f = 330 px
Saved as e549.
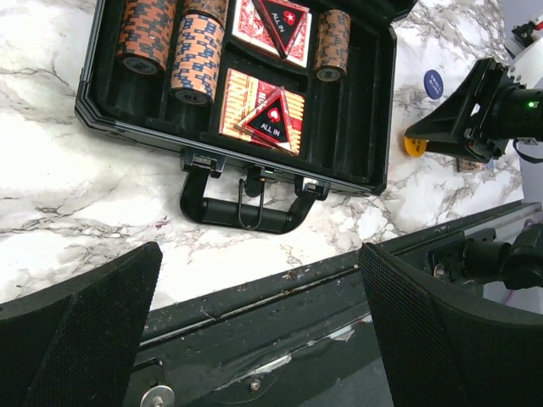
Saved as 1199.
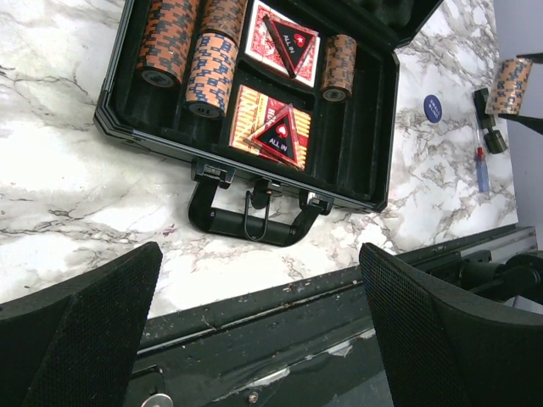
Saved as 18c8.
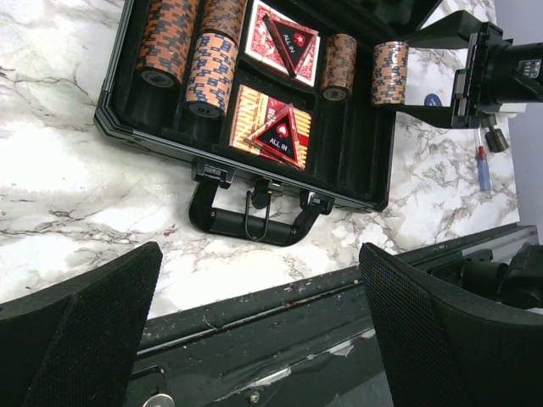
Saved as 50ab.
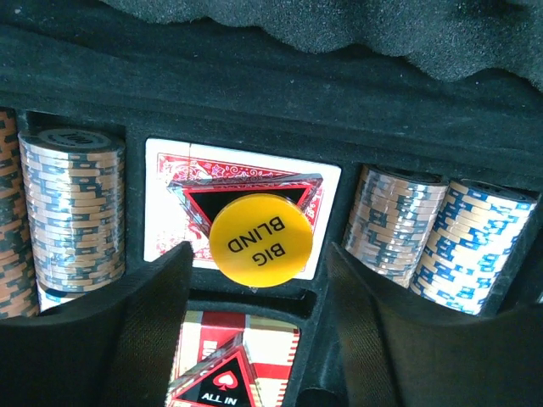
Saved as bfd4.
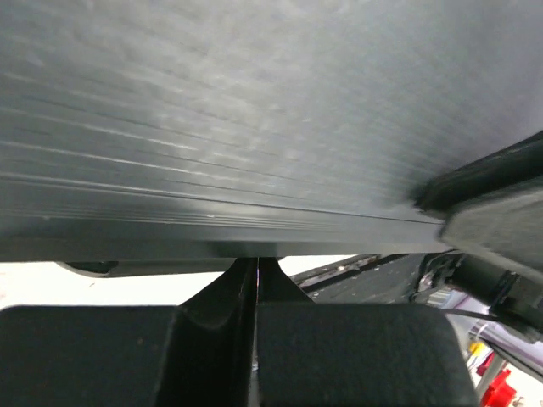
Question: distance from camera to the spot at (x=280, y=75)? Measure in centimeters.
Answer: 6.8 cm.

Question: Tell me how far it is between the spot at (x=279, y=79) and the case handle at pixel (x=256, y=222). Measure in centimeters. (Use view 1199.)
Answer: 15.9 cm.

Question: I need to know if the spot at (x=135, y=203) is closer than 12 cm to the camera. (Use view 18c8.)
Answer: No.

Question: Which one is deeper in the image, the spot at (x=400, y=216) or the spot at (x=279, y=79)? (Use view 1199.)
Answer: The spot at (x=400, y=216).

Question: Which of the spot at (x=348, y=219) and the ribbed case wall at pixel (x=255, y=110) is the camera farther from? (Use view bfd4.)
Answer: The spot at (x=348, y=219).

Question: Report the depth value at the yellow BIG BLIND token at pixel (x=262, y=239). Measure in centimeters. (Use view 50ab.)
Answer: 15.5 cm.

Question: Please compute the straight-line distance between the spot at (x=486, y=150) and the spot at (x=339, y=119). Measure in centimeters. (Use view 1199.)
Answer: 41.9 cm.

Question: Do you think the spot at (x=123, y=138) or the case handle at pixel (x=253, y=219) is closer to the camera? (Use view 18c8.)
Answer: The spot at (x=123, y=138).

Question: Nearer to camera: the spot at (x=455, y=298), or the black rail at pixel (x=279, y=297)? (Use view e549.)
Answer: The spot at (x=455, y=298).

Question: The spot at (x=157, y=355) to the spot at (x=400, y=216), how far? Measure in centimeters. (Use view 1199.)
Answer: 37.5 cm.

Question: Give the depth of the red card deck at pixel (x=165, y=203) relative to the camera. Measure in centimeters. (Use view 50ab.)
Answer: 16.0 cm.

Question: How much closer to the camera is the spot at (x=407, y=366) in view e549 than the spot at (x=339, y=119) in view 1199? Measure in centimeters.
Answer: 30.9 cm.

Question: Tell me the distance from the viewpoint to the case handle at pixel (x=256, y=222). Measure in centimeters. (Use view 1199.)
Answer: 33.7 cm.

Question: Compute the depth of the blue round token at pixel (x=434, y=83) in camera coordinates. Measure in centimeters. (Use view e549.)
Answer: 53.6 cm.

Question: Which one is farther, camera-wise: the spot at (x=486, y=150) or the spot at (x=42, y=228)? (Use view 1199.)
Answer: The spot at (x=486, y=150).

